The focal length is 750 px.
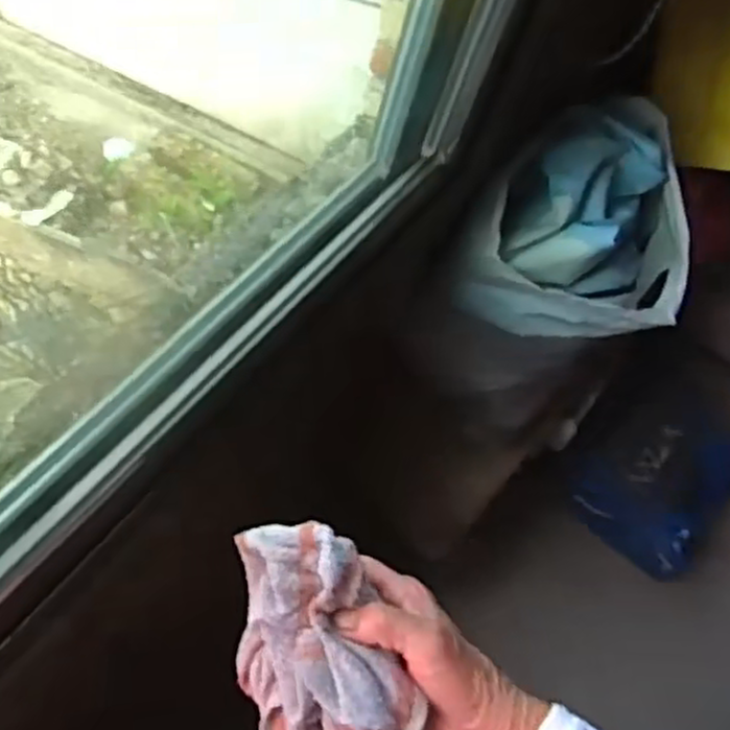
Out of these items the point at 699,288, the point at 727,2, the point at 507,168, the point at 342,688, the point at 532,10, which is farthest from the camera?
the point at 699,288

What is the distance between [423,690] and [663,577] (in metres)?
1.139

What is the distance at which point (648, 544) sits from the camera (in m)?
1.504

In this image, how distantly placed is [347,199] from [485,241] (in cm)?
24.6

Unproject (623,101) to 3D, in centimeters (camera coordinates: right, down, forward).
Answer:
(29.3, -31.5, 93.8)

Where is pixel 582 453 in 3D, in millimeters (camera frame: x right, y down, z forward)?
(390, 160, 1558)

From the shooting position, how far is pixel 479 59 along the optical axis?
0.658m

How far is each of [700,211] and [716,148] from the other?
120mm

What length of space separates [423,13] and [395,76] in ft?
0.213

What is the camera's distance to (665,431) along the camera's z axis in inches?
60.73

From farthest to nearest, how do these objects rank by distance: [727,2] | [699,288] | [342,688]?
[699,288] > [727,2] > [342,688]

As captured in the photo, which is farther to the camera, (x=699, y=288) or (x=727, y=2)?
(x=699, y=288)

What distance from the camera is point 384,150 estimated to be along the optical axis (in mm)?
695

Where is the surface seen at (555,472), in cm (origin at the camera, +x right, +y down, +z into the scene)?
(32.2, 18.6, 147.6)

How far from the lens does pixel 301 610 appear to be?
1.519 ft

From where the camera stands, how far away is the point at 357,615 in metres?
0.458

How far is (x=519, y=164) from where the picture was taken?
2.942ft

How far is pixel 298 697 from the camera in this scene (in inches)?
18.10

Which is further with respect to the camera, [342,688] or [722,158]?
[722,158]

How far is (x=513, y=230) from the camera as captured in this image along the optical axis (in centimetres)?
91.0

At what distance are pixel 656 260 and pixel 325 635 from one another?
69.1 cm

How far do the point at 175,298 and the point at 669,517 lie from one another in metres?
1.083

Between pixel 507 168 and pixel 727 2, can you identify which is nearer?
pixel 507 168
